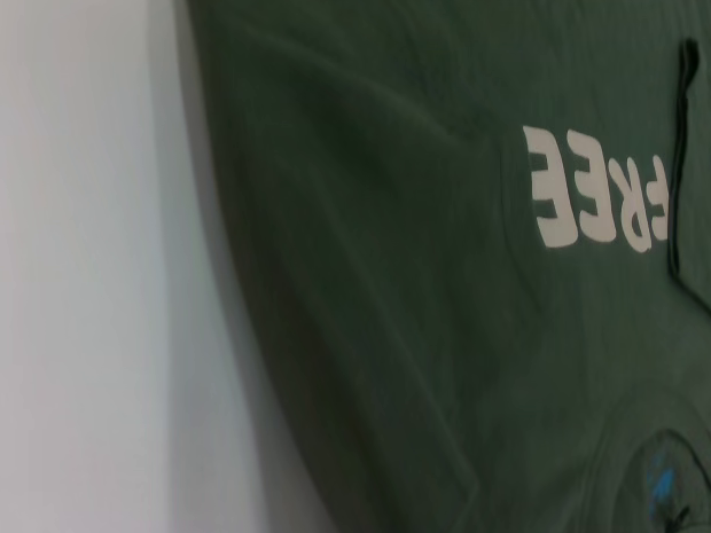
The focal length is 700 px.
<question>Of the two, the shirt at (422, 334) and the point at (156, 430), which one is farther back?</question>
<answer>shirt at (422, 334)</answer>
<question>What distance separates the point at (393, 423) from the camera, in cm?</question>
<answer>21.3</answer>
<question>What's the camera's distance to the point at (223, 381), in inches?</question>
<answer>7.3</answer>
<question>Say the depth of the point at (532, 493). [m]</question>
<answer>0.261</answer>
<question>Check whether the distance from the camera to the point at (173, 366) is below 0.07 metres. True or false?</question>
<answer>false</answer>
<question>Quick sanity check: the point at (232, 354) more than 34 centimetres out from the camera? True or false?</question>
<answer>false</answer>
